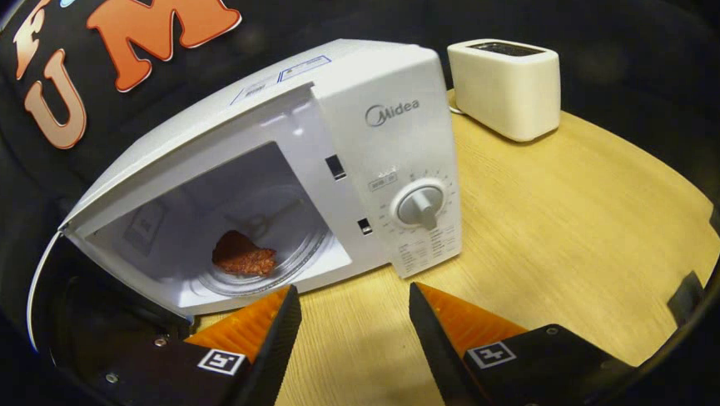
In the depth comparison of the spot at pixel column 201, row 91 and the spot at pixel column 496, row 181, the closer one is the spot at pixel column 496, row 181.
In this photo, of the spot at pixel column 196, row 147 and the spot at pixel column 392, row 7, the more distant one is the spot at pixel column 392, row 7.
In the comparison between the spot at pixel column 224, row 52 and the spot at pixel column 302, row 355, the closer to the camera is the spot at pixel column 302, row 355.
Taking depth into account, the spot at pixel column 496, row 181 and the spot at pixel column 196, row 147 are 371 millimetres apart.
